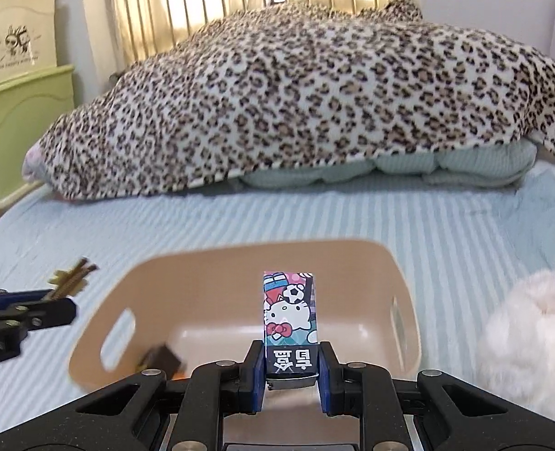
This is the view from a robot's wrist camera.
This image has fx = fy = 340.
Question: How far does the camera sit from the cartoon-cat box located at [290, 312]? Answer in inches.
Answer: 5.1 inches or so.

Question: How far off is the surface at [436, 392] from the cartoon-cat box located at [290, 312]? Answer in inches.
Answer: About 2.7 inches apart.

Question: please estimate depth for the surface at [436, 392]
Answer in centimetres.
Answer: 7.1 centimetres, roughly.

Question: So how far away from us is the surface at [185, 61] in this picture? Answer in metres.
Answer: Maybe 0.808 metres.

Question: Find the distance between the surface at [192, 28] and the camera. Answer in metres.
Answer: Around 1.791 metres.

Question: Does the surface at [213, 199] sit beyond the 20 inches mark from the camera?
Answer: yep

